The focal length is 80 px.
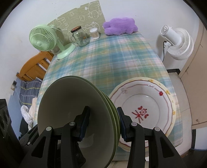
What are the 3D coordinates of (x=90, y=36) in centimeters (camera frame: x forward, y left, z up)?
(52.6, 9.5, 40.9)

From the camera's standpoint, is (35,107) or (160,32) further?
(160,32)

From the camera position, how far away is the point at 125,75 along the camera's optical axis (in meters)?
0.29

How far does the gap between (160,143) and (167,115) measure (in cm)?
15.9

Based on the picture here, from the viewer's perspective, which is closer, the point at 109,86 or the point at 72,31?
the point at 109,86

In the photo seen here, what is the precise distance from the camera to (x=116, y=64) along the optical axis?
323 mm

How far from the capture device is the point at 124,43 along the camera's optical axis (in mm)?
380

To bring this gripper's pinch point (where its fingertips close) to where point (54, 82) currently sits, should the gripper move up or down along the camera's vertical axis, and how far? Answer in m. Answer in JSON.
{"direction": "up", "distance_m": 0.045}

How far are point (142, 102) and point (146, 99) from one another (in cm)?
1.6

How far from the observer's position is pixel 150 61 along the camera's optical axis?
0.28 metres

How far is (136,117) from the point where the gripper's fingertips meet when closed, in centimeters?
11.4

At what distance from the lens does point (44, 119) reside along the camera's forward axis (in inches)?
3.97

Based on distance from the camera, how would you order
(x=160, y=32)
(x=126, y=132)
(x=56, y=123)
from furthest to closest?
(x=160, y=32) > (x=56, y=123) > (x=126, y=132)

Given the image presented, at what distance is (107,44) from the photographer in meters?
0.41

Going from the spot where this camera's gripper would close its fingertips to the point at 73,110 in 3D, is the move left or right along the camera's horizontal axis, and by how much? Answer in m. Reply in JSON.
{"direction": "left", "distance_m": 0.050}

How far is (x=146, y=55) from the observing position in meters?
0.30

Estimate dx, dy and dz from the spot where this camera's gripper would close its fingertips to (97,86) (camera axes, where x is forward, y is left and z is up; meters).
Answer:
(0.169, 0.019, 0.042)

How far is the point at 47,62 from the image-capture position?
694 millimetres

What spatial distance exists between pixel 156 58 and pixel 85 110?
357 mm

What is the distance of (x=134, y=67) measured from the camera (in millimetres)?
292

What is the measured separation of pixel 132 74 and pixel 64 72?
346mm

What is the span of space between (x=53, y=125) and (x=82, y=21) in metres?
0.62

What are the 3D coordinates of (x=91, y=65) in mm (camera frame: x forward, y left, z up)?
(360, 55, 105)

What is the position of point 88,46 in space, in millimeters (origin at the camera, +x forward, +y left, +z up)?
(456, 94, 266)

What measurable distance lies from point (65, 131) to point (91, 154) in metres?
0.07

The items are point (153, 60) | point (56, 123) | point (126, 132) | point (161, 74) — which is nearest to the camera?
point (126, 132)

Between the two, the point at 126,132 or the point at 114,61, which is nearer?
the point at 126,132
